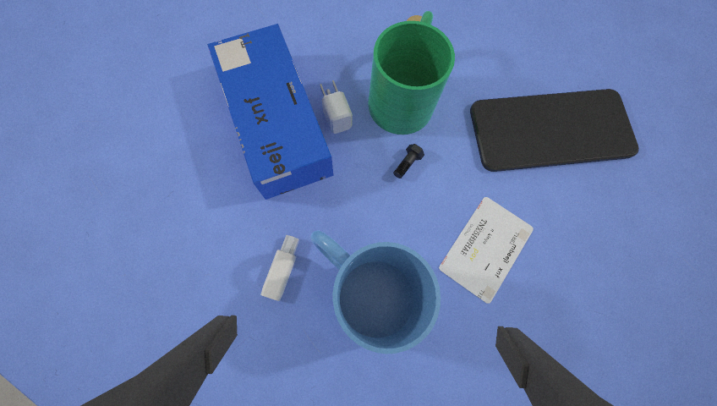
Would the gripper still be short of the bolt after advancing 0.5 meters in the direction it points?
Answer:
No.
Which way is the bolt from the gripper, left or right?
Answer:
Right.
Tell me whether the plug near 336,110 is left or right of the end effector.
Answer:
Left.
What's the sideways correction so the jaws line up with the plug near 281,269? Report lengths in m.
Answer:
0.075 meters to the left.
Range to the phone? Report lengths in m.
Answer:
0.360 meters.
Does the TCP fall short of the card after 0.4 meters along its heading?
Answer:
No.
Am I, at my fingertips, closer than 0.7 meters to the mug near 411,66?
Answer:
Yes.
